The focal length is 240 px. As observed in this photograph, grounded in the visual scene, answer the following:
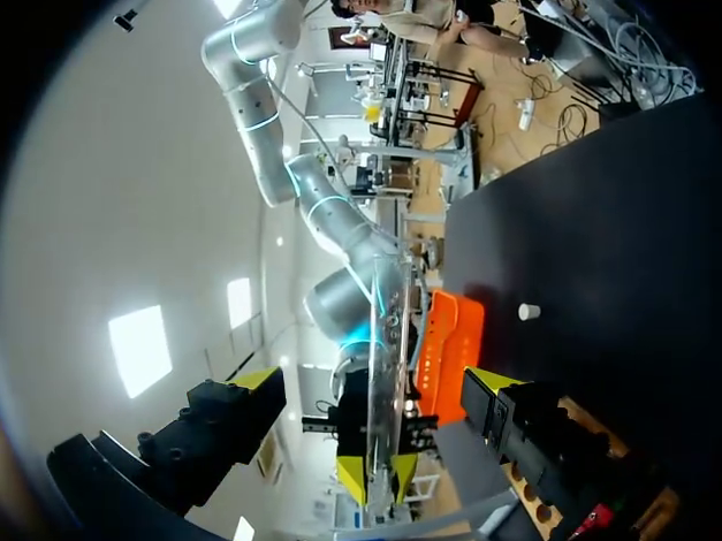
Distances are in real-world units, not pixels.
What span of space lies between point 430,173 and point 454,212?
3175 millimetres

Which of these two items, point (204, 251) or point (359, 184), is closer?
point (204, 251)

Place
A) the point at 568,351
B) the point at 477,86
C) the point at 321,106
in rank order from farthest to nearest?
the point at 321,106 → the point at 477,86 → the point at 568,351

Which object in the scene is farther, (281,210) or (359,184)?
(359,184)

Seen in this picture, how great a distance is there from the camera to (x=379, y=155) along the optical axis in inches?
183.89

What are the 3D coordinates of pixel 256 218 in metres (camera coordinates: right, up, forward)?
(-1.618, 0.818, 3.481)

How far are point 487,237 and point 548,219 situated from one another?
0.178m

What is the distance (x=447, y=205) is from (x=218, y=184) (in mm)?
2532

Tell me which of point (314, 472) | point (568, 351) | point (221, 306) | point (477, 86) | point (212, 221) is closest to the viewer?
point (568, 351)

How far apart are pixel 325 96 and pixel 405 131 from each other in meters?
2.231

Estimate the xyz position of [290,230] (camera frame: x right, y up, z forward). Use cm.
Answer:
(-149.9, 85.3, 503.9)

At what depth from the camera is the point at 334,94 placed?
15.569 ft

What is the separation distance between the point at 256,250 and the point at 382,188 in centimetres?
262.1

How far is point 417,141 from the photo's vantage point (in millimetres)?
4138

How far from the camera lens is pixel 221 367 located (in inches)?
93.96

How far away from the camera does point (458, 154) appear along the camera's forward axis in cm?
202.4

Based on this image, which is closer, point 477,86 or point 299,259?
point 477,86

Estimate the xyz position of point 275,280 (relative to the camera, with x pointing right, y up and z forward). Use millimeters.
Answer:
(-1536, -167, 4229)

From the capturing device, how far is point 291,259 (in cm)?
519.0

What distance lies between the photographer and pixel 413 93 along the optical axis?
3.137m

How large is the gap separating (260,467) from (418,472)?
2559 mm

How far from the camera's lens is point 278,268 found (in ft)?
14.178

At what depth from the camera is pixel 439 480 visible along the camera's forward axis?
2047 millimetres
